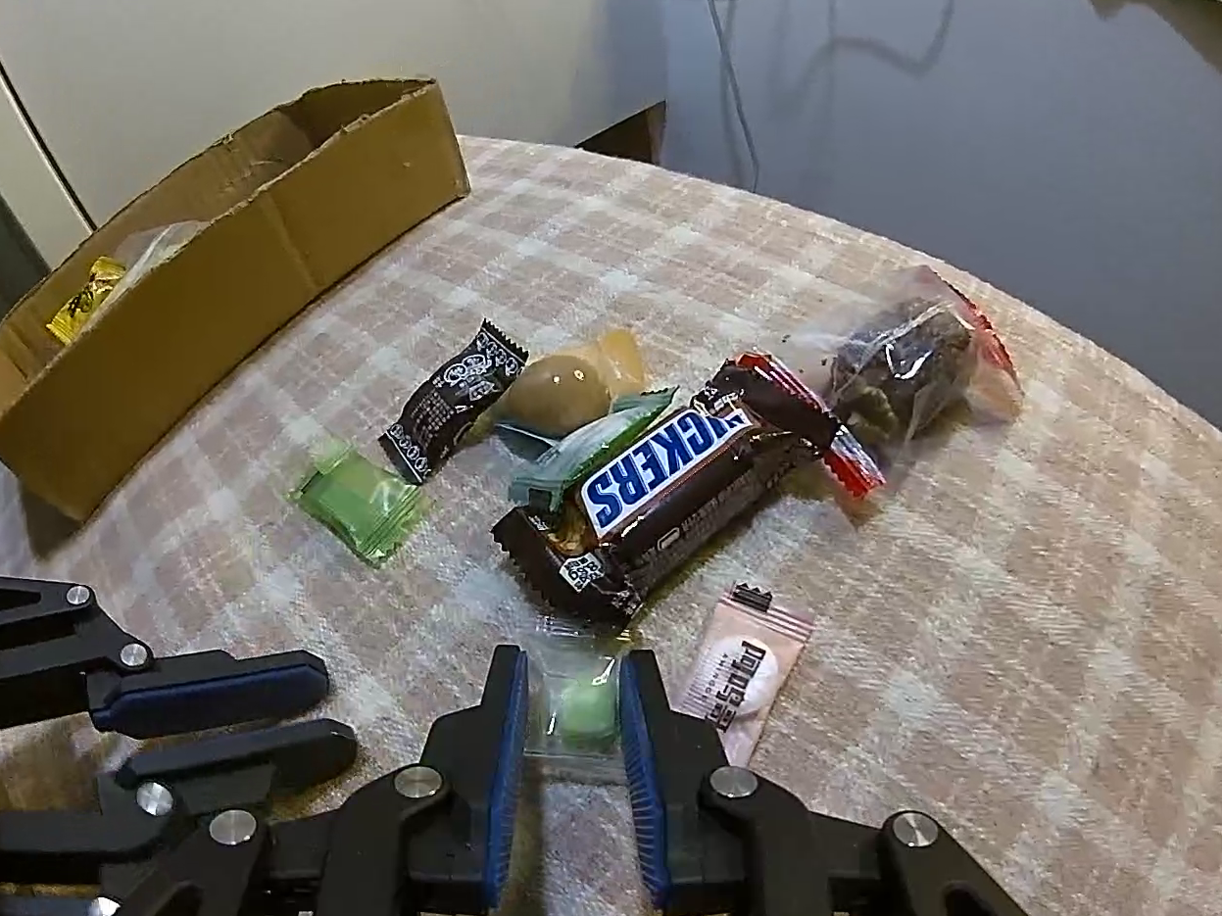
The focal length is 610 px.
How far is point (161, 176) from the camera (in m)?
0.30
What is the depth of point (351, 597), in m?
0.15
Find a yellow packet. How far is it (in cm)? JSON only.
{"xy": [107, 272], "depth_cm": 21.3}
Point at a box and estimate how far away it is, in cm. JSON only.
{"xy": [324, 180], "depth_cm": 20.9}
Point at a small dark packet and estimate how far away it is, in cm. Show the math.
Position in the image: (444, 406)
Endpoints: (395, 466), (506, 336)
Span in the image = √((506 - 395)² + (466 - 336)²) = 171 px
Real span ≈ 5.2 cm
Distance from the camera = focal length × real span / span in the image = 610 × 5.2 / 171 = 18.5 cm
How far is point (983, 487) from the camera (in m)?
0.14
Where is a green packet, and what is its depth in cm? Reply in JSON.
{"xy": [367, 507], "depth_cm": 16.6}
